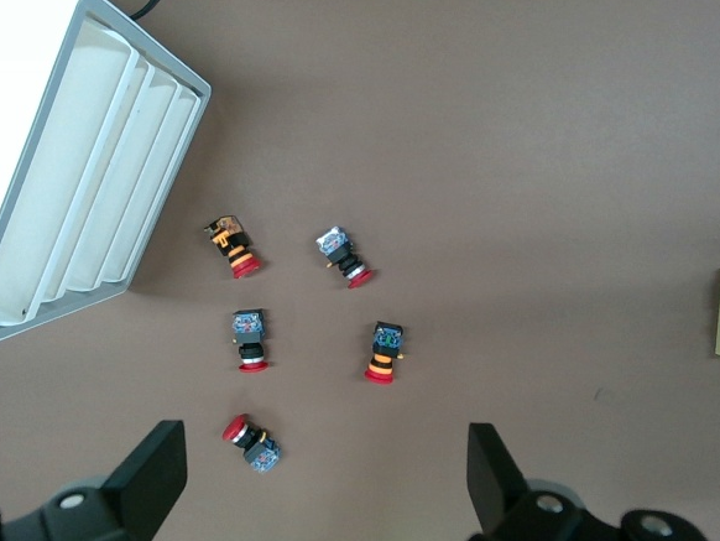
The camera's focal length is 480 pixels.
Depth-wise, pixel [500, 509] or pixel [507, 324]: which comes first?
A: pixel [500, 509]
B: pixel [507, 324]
A
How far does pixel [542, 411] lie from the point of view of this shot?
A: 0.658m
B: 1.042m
A
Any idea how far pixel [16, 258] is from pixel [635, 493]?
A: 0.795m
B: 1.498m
A
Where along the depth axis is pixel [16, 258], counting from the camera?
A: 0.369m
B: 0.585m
A
